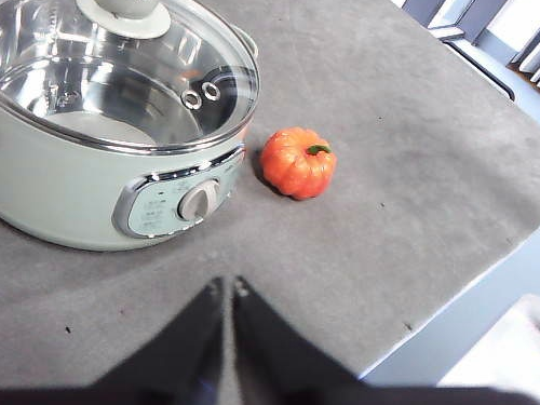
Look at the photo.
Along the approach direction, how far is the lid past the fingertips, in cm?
37.9 cm.

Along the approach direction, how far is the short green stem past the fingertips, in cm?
38.6 cm.

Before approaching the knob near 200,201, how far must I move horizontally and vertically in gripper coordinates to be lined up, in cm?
2.2 cm to the left, 6.7 cm down.

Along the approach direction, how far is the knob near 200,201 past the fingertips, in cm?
23.9 cm.

